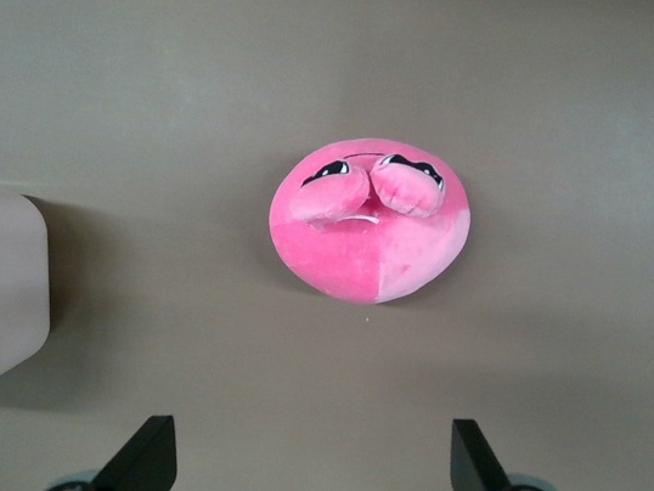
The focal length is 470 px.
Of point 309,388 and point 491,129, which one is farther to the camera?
point 309,388

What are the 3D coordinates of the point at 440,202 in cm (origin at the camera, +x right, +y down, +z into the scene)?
(8.7, -3.3, 35.8)

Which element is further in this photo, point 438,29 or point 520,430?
point 520,430

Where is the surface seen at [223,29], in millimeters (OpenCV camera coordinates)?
(-110, -229, 510)

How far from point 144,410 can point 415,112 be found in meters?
0.469

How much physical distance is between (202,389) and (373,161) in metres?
0.356

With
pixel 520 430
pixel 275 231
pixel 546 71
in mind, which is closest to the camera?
pixel 275 231

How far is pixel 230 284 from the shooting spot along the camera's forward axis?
0.541 metres

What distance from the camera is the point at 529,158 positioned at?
49.4 cm

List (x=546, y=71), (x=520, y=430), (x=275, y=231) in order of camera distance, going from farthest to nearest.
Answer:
1. (x=520, y=430)
2. (x=546, y=71)
3. (x=275, y=231)

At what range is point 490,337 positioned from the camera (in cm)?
51.9

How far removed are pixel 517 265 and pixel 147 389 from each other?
454 mm

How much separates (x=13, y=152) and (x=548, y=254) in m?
0.609

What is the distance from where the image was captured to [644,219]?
489mm

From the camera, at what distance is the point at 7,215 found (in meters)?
0.481

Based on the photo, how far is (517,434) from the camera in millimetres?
529

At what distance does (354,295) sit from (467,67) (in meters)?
0.272

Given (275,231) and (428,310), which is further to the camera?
(428,310)

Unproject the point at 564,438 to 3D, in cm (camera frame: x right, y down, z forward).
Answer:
(27.6, 22.4, 52.4)

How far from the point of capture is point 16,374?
1.905 feet

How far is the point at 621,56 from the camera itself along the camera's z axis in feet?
1.555

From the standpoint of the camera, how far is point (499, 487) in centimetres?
11.1

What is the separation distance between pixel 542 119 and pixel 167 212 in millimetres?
422
